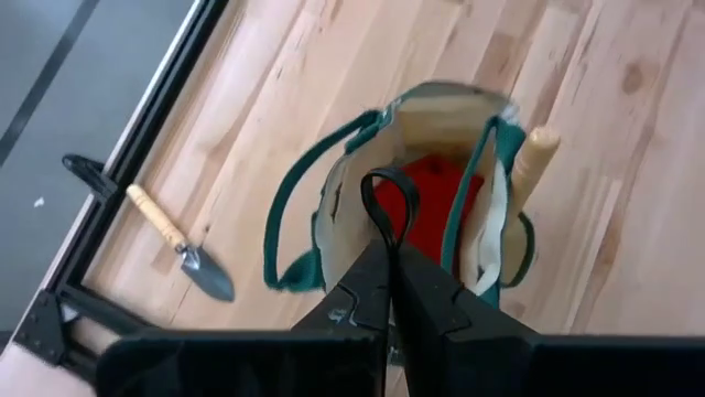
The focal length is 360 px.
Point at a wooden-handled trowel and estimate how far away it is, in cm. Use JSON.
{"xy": [202, 269], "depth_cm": 38.5}
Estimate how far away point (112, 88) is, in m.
1.470
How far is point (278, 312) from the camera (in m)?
0.373
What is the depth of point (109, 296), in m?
0.397
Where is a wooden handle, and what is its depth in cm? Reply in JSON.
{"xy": [155, 215], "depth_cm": 39.4}
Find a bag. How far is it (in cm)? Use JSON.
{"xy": [452, 120], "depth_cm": 28.8}
